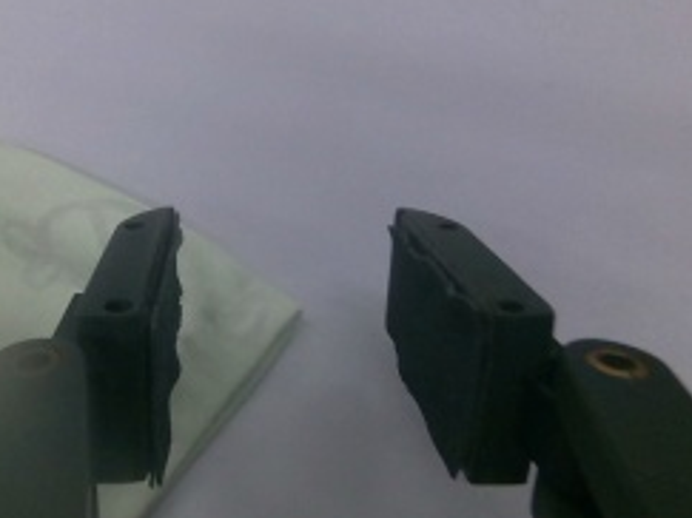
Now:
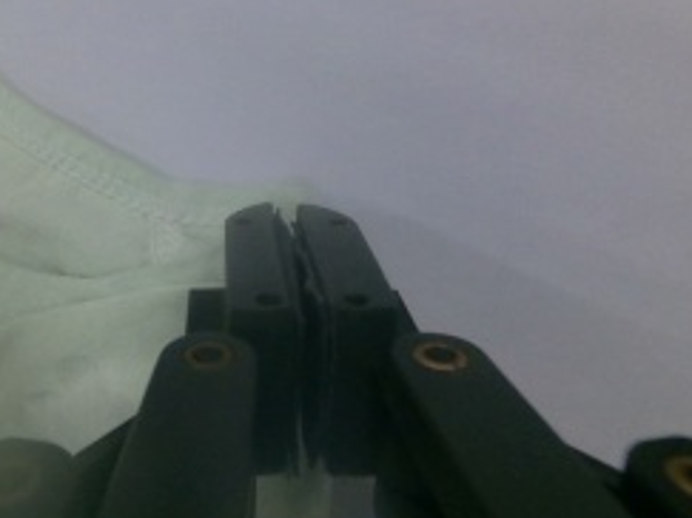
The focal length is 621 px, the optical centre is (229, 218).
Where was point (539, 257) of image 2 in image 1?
[85, 99]
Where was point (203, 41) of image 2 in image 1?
out of view
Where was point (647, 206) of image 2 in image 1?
[166, 58]
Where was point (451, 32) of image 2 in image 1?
out of view
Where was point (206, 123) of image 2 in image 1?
out of view
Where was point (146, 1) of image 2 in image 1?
out of view
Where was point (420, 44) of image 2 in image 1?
out of view
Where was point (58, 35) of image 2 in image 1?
out of view
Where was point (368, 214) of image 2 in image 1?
out of view
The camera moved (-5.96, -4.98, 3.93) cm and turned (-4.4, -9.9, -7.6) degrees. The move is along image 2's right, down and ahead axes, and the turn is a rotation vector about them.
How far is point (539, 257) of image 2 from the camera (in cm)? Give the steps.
Same point in image 1: (85, 99)
Lens distortion: small
Without the rotation = (85, 99) rotated by (4.4, 9.9, 7.6) degrees = (213, 41)
Disparity in x = 213 - 539 = -326 px
Pixels from centre = 213 - 229 = -16 px
Depth = (focal length * move right - pixels from centre * move ahead) / disparity = (621 * (-5.96) - (-16) * 3.93) / (-326) = (-3701.16 - (-62.88)) / (-326) = -3638.28 / (-326) = 11.2 cm
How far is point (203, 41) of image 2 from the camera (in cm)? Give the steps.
Same point in image 1: out of view, so can't triangulate
Estimated depth ~ 14.2 cm
